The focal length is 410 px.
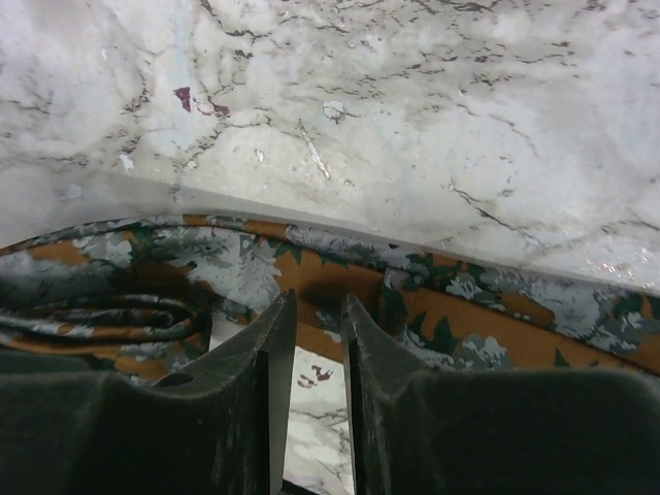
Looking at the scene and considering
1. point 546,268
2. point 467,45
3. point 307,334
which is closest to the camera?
point 467,45

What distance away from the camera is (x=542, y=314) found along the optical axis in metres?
0.14

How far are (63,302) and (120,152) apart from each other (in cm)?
6.9

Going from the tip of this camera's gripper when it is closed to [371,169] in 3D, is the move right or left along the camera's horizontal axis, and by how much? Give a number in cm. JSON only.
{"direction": "right", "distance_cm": 2.0}

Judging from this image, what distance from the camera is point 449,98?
128 millimetres

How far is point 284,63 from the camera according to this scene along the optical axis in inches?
5.51

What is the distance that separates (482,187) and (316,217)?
0.06 meters

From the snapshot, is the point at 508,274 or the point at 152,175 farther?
the point at 152,175

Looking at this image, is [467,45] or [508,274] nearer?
[467,45]

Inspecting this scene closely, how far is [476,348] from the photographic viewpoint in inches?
5.80

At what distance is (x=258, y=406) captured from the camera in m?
0.09

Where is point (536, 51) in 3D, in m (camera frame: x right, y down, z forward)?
(0.059, -0.057, 0.115)

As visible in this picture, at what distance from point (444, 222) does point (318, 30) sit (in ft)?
0.26

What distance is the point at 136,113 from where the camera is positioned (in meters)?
0.17

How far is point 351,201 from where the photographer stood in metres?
0.15

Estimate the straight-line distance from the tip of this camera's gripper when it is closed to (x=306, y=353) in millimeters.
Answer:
53

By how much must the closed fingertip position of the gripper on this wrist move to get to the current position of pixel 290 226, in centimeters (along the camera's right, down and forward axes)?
(-1.1, -2.9, 0.8)

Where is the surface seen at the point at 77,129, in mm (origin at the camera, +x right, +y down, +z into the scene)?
(-116, -55, 182)

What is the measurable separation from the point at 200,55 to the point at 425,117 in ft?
0.28

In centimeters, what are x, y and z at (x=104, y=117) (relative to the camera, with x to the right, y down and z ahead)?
(-9.9, -5.8, 17.4)

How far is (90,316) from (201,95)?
0.312 feet

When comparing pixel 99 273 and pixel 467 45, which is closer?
pixel 467 45

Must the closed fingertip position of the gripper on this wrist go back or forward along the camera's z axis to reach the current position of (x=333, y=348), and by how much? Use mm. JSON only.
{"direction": "forward", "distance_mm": 20}

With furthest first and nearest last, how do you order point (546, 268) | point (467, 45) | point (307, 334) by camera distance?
1. point (307, 334)
2. point (546, 268)
3. point (467, 45)

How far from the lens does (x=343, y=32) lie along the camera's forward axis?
0.13m

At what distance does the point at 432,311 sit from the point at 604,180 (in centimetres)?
6.9

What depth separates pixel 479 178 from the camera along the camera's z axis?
13.5cm
